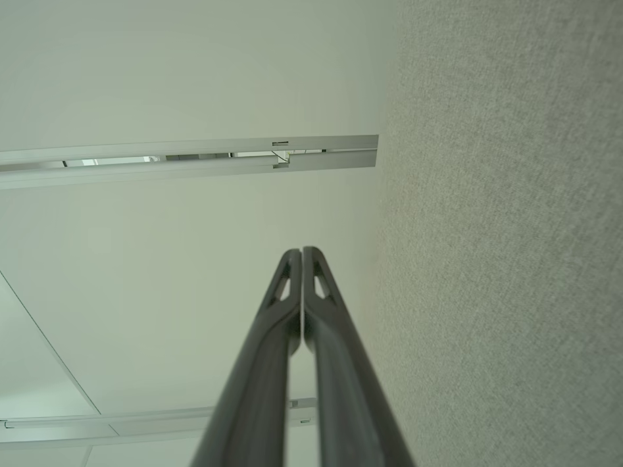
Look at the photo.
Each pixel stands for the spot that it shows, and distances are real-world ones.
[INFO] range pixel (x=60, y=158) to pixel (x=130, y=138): 6.6 in
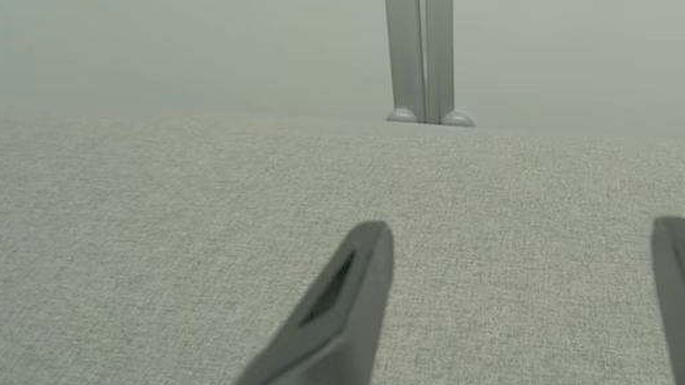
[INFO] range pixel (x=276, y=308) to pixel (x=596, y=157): 9.1 in
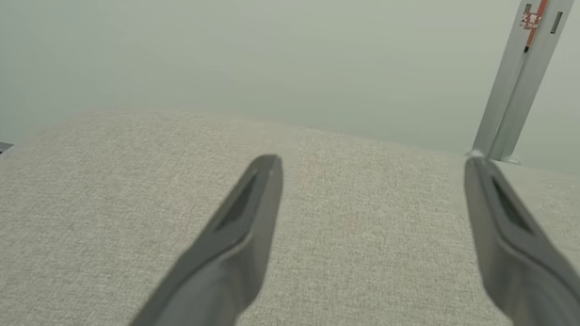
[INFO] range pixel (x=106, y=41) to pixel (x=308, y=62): 13.5 in
